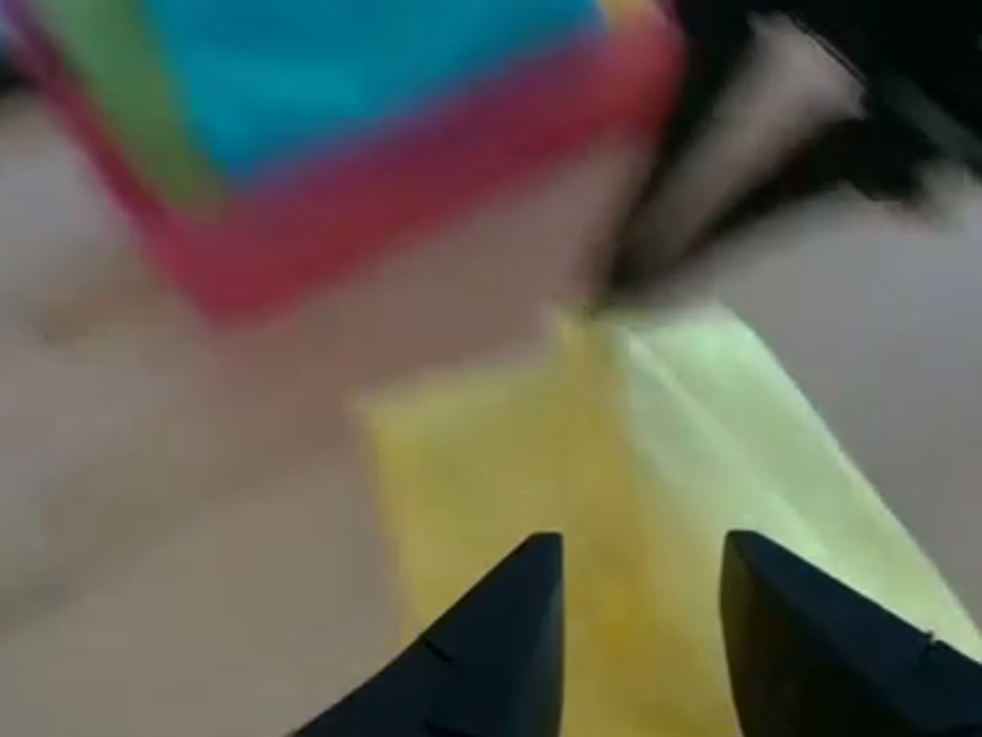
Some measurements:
side offset from the jaws to the cloth @ (322,40) = Left by 9.2 centimeters
the cloth @ (322,40) forward distance from tips along the gripper's pointing direction = 22.5 centimeters
in-hand camera vertical offset from the gripper axis to the cloth @ (322,40) = Up by 8.3 centimeters
